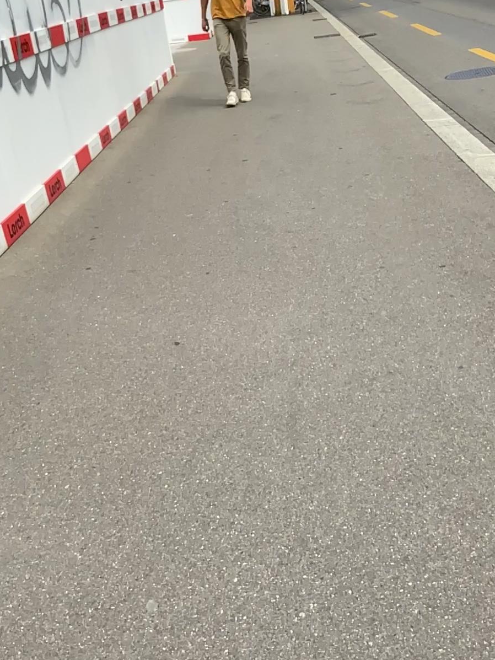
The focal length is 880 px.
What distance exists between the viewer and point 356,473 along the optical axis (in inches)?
99.8

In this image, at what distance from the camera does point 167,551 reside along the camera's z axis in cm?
231

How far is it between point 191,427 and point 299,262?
160 centimetres

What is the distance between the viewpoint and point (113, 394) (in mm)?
3183

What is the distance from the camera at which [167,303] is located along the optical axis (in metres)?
3.98

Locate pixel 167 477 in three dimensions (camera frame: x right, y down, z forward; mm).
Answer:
(-237, 433, 2633)

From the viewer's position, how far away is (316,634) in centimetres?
196

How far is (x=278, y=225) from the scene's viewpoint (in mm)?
4887

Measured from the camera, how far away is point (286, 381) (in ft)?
10.2

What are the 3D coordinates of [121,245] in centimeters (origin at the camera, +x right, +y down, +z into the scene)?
(-69, -47, 487)

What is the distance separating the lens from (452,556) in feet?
7.03

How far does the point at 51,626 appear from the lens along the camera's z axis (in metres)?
2.09

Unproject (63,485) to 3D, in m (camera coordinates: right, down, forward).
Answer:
(-0.54, 0.46, 2.66)
